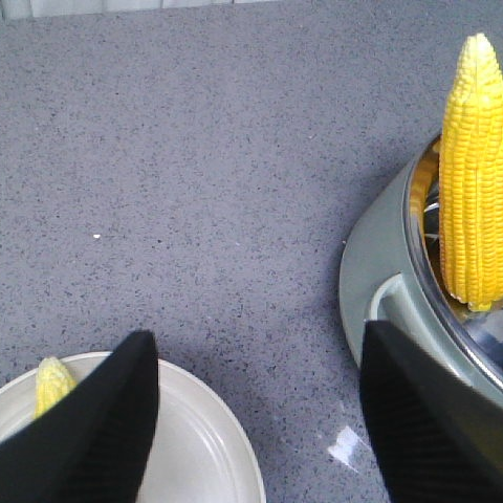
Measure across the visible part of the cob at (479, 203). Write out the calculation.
Actual size ≈ 18.6 cm
Endpoints: (479, 34), (479, 309)
Size in pixels = 309 − 34 = 275 px
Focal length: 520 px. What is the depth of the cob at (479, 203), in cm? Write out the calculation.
Distance from the camera = focal length × actual size / size in pixels = 520 × 18.6 / 275 = 35.2 cm
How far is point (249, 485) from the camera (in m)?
0.322
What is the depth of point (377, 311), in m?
0.294
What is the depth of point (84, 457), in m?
0.071
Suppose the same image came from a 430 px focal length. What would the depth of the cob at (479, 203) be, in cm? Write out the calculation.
Distance from the camera = focal length × actual size / size in pixels = 430 × 18.6 / 275 = 29.1 cm
